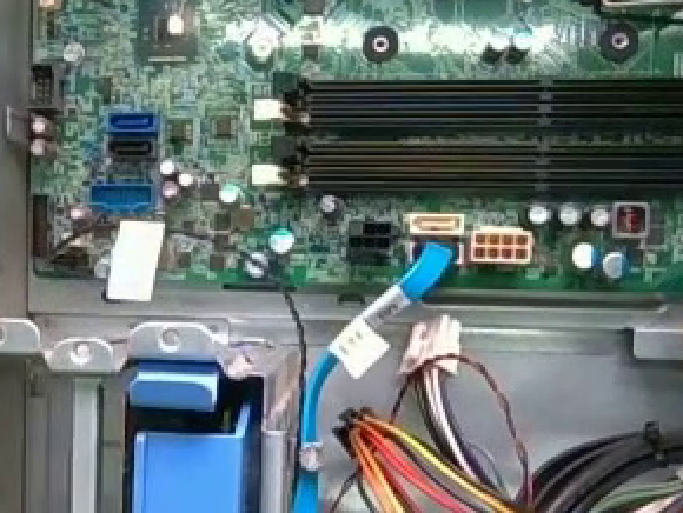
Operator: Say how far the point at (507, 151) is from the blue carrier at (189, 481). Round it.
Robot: Just about 0.18 m.
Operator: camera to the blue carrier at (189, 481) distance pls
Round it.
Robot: 0.18 m or so.
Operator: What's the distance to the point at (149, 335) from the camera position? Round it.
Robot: The point at (149, 335) sits about 0.18 m away.
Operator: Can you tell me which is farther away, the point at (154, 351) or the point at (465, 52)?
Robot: Looks like the point at (465, 52).
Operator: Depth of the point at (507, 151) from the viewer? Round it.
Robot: It's 0.32 m away.
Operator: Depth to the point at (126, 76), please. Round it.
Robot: Looks like 0.33 m.
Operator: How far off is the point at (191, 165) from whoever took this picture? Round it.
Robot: That's 0.33 m.
